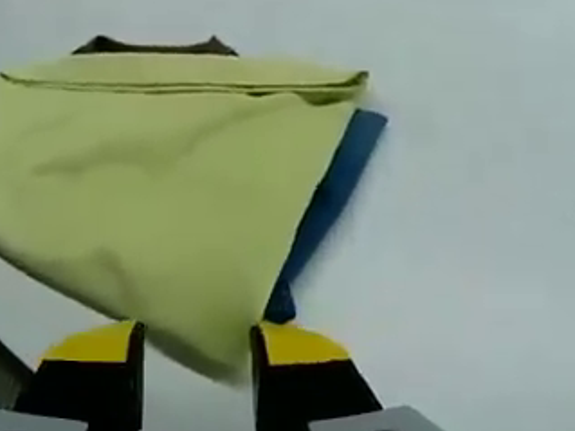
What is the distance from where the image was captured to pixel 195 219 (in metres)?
0.17

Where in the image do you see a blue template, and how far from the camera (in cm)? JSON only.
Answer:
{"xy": [339, 186], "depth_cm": 18.2}

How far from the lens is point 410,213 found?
175 mm

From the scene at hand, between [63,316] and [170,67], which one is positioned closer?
[63,316]

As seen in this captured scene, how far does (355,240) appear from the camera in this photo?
170mm

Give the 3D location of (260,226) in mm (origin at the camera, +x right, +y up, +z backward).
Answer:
(-11, -5, -163)

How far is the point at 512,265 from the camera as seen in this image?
149 mm

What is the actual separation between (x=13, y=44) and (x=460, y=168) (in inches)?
23.51

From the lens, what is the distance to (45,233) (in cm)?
17.6

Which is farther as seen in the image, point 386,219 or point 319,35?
point 319,35

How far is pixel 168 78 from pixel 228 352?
0.20m

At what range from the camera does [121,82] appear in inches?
10.24

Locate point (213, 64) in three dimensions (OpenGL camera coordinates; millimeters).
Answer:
(-50, 106, -249)

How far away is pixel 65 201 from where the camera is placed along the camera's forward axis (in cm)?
18.9

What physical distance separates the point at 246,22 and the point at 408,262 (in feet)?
0.89

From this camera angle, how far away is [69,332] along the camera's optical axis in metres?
0.15

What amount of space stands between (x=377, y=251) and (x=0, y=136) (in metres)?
0.29

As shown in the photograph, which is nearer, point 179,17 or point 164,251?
point 164,251
